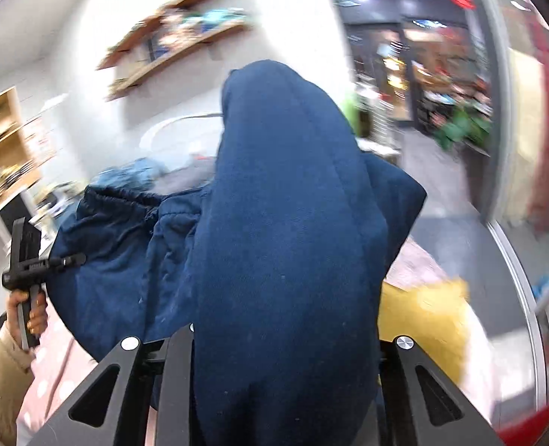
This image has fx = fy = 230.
> Camera distance of point (x=89, y=132)? (in centimeters) Just the number.
155
> What is the depth separation between point (x=358, y=118) and point (x=89, y=150), the farther of the two? (in centimeters) Just the number.
94
> Tell me the distance from the camera to point (x=128, y=116). (in centimeters) Just the number.
139
> Point (x=411, y=113) — depth? (in centimeters) Just the number.
304
> depth of point (x=199, y=159)
(in centimeters) Just the number.
132
